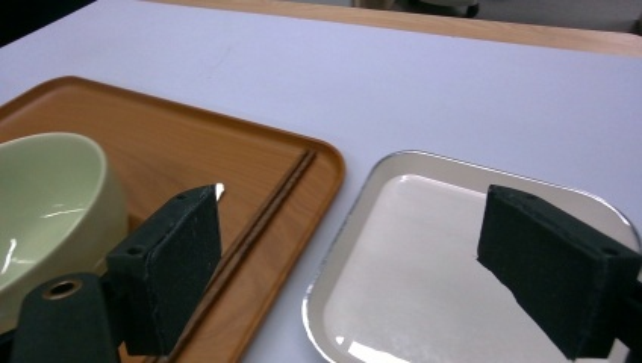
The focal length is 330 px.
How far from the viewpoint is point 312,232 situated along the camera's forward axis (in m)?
0.21

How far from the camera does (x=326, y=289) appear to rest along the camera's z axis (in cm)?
18.6

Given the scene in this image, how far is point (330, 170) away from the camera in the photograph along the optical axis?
0.25 meters

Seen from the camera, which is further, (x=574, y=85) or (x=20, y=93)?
(x=20, y=93)

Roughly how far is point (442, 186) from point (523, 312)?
91mm

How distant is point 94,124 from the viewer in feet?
1.06

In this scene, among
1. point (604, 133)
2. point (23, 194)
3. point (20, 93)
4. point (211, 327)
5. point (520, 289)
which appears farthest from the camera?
point (20, 93)

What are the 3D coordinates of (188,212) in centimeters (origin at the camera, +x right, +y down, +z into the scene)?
(-3.2, 0.8, 7.9)

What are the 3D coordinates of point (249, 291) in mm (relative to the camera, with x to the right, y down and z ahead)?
(-42, 65, 193)

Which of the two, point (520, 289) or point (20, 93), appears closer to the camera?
point (520, 289)

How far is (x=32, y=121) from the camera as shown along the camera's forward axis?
339 millimetres

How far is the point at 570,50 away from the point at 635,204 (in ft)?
0.64

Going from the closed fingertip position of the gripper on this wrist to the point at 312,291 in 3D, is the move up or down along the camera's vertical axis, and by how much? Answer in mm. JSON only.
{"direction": "down", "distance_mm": 53}

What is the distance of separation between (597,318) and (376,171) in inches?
6.47

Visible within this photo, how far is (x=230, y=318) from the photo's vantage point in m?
0.18

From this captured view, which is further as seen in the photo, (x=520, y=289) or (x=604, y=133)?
(x=604, y=133)

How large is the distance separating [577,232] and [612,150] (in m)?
0.23

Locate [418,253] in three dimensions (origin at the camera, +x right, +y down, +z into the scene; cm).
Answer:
(6.0, 4.4, 20.1)

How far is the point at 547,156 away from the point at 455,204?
0.279ft

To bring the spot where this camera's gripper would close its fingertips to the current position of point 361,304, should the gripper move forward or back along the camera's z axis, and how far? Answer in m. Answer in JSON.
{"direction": "forward", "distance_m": 0.071}

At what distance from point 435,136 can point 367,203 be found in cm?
9.1

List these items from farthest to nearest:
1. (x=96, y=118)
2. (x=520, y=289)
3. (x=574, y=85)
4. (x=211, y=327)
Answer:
(x=96, y=118)
(x=574, y=85)
(x=211, y=327)
(x=520, y=289)

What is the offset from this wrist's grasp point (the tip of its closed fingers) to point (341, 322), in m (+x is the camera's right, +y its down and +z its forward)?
(0.003, 0.071, 0.066)

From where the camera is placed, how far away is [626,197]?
0.691 feet

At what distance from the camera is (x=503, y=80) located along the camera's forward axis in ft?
0.99

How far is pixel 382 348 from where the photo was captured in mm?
168

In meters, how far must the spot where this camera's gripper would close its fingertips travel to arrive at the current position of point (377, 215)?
0.12
